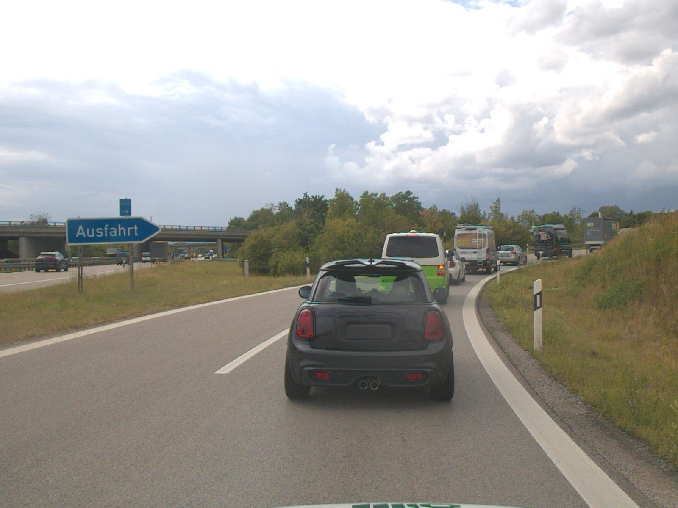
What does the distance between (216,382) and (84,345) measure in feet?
12.7

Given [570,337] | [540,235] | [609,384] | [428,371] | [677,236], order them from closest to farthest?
[428,371] < [609,384] < [570,337] < [677,236] < [540,235]

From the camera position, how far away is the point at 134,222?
26499 mm

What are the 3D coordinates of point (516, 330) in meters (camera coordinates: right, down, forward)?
(3.35, 1.38, 12.76)

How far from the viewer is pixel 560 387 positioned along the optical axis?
7964 millimetres

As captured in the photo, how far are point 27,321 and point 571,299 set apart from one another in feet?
51.4

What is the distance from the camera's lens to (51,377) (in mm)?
8331

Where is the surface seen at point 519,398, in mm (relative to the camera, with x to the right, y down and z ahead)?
(1887, 1446, 7095)

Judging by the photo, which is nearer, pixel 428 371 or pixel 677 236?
pixel 428 371

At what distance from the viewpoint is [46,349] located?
10.5m

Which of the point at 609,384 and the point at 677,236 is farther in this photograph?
the point at 677,236

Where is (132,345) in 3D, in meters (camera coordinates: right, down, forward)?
(-3.25, 1.38, 10.95)

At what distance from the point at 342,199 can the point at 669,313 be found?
57896 millimetres

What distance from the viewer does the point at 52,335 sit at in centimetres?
1215

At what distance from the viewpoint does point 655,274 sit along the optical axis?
58.6 ft

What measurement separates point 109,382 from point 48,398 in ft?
3.17

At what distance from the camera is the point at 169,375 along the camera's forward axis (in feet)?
27.9

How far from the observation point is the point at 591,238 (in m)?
72.7

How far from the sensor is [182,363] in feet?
30.5

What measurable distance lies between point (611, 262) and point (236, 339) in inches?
695

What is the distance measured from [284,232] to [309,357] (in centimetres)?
6020

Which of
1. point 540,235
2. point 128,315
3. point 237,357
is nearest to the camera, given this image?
point 237,357

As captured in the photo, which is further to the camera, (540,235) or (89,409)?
(540,235)
